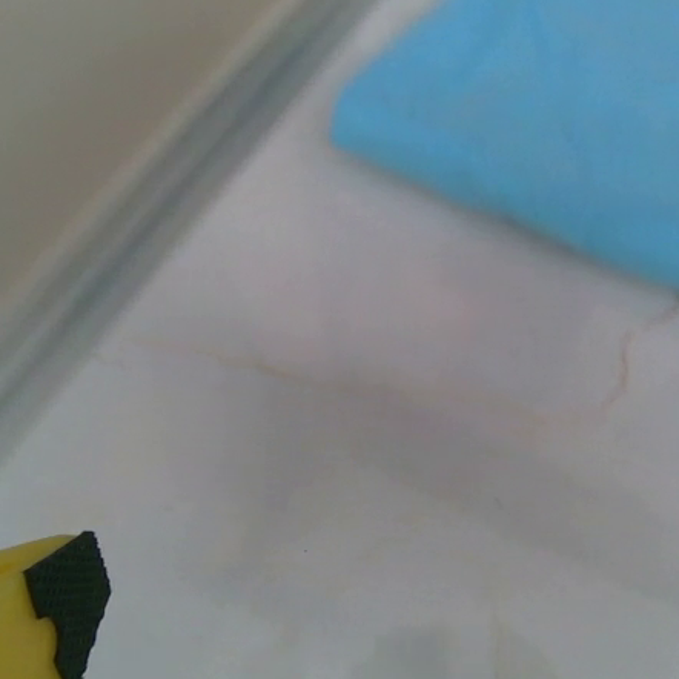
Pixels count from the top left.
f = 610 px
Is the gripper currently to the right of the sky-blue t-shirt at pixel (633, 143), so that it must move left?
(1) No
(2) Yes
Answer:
1
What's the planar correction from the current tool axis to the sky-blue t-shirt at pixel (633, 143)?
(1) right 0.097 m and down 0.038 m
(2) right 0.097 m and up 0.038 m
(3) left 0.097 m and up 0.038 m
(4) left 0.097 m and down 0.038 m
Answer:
2
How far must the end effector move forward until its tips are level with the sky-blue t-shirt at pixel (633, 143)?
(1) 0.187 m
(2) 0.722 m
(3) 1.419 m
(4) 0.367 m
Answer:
1
